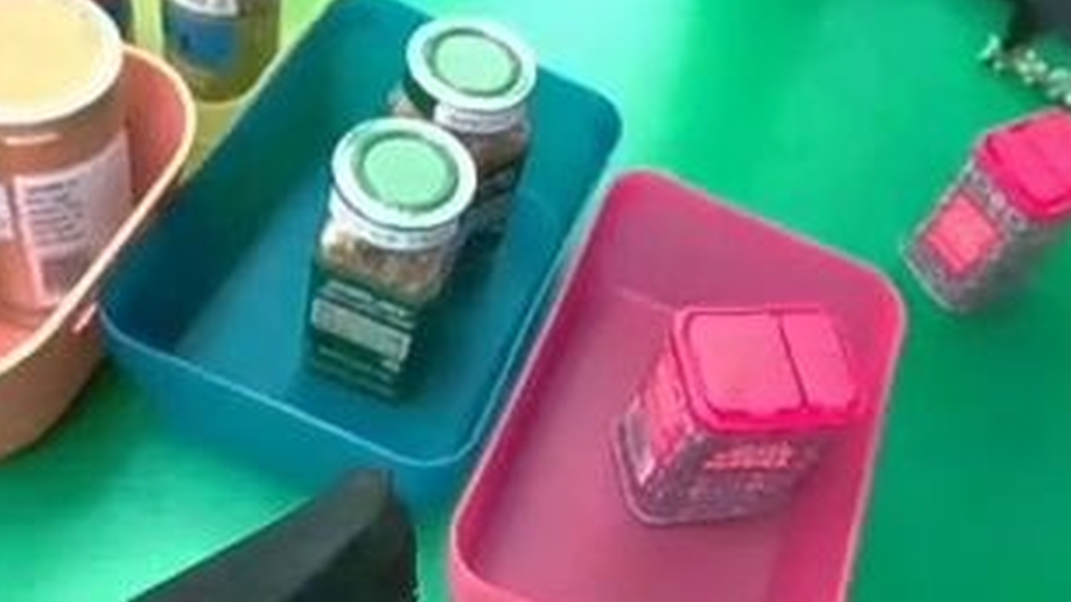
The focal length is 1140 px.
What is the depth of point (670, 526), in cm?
43.6
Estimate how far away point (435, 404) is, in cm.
43.7
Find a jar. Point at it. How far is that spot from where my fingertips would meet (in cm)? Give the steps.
Where the fingertips would meet: pixel (766, 526), depth ≈ 11.0 cm
Jar: pixel (407, 180), depth ≈ 35.6 cm
Ahead = object depth - fingertip depth = 35.6 - 11.0 = 24.6 cm
Right of the fingertips ≈ -9.0 cm
Down from the fingertips ≈ -6.5 cm
Straight-line distance = √(ahead² + right² + down²) = √(24.6² + (-9.0)² + (-6.5)²) = 27.0 cm
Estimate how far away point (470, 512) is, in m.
0.374
